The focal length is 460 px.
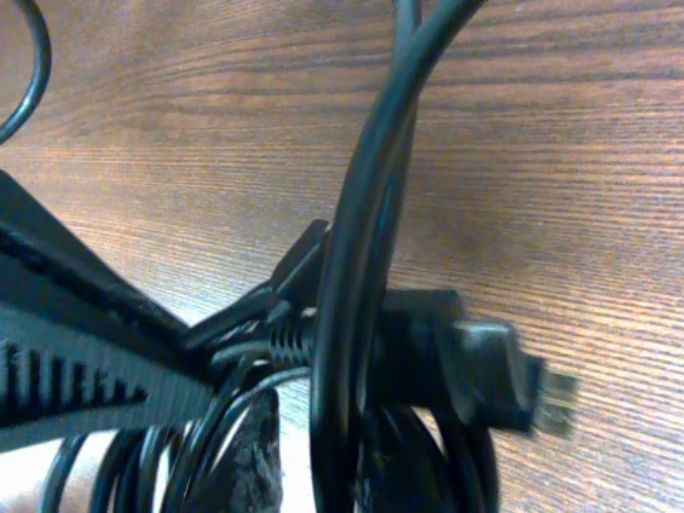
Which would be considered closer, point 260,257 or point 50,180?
point 260,257

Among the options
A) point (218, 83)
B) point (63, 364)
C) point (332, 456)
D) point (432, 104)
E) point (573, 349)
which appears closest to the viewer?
point (332, 456)

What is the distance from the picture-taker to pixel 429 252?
17.3cm

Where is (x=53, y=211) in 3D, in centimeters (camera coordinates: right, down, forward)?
(-21.4, -3.3, 33.4)

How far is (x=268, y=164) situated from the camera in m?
0.219

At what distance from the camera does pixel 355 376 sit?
0.272ft

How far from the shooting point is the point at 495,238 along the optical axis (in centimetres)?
16.0

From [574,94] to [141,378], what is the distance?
0.500 ft

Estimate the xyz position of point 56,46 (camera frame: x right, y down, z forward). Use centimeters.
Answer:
(-22.0, -16.2, 34.6)

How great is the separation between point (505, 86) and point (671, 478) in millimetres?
130

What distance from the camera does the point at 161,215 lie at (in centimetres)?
26.3

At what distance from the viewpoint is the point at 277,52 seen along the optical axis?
8.66 inches

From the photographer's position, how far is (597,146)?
0.144 meters

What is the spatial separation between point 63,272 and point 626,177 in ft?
0.517

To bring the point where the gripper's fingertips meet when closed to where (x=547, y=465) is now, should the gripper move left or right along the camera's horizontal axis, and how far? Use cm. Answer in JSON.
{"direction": "right", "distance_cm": 6.8}

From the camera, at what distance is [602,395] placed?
0.460 ft

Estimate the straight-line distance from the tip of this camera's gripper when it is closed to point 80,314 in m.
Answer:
0.062

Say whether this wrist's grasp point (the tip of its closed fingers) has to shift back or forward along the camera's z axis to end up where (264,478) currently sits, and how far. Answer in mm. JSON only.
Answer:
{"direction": "back", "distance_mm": 20}

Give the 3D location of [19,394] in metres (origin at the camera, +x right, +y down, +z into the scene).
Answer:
(-0.079, 0.034, 0.110)

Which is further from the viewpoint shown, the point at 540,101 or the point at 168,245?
the point at 168,245

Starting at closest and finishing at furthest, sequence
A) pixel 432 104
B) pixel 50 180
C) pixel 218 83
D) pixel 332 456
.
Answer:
pixel 332 456 → pixel 432 104 → pixel 218 83 → pixel 50 180

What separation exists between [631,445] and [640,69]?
0.111 meters

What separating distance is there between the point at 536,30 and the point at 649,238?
0.254 ft

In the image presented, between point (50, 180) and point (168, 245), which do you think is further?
point (50, 180)

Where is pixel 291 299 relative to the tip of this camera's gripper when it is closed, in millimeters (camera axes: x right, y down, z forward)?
(-10, -24, 16)

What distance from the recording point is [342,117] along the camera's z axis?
19.7 cm

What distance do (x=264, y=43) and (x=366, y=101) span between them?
0.235 ft
